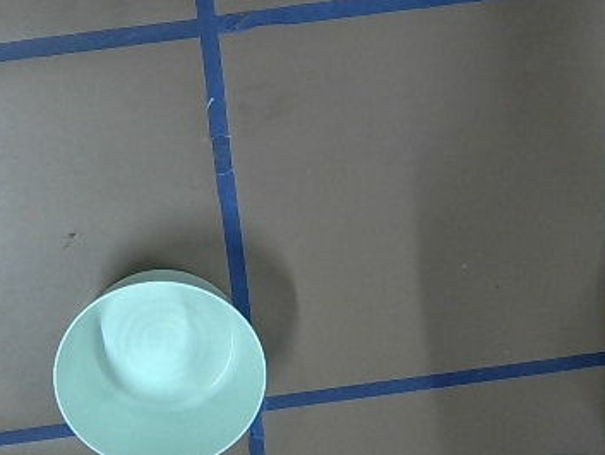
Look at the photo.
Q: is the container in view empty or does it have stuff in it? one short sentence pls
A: It looks empty.
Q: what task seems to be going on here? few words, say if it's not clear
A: Not clear, maybe tabletop bowl handling
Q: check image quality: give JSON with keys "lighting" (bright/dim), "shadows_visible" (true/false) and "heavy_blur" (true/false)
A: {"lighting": "dim", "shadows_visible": true, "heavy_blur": false}
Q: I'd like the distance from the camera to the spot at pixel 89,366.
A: 46.9 centimetres
